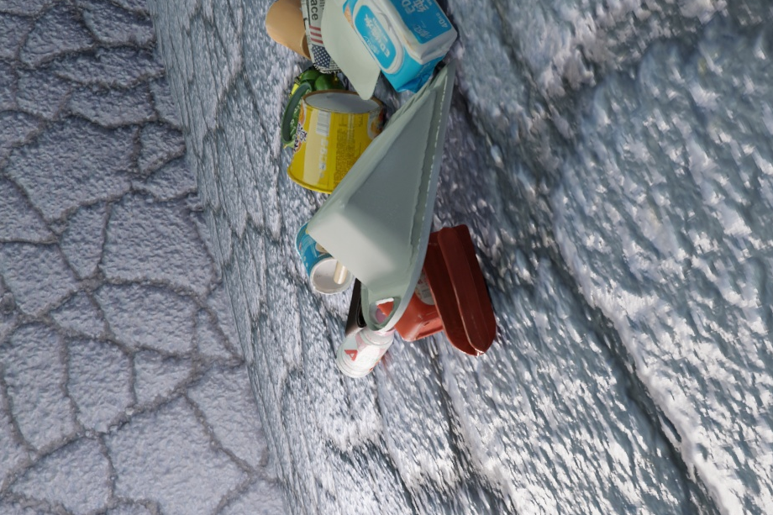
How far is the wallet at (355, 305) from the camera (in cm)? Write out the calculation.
Opposite edges: (357, 280), (346, 336)
True size parallel to the image plane ≈ 8.5 cm
Apparent size = √((357 - 346)² + (336 - 280)²) = 57 px
Focal length ≈ 770 px
Distance = focal length × true size / apparent size = 770 × 8.5 / 57 = 114.8 cm
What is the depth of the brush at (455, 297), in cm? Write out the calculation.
Opposite edges: (441, 229), (481, 354)
True size parallel to the image plane ≈ 14.6 cm
Apparent size = √((481 - 441)² + (354 - 229)²) = 131 px
Distance = focal length × true size / apparent size = 770 × 14.6 / 131 = 85.8 cm
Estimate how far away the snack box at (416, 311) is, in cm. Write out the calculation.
Opposite edges: (422, 272), (408, 341)
True size parallel to the image plane ≈ 8.5 cm
Apparent size = √((422 - 408)² + (341 - 272)²) = 70 px
Distance = focal length × true size / apparent size = 770 × 8.5 / 70 = 93.5 cm
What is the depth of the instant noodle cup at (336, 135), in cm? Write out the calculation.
Opposite edges: (347, 90), (325, 193)
True size parallel to the image plane ≈ 14.3 cm
Apparent size = √((347 - 325)² + (193 - 90)²) = 105 px
Distance = focal length × true size / apparent size = 770 × 14.3 / 105 = 104.9 cm
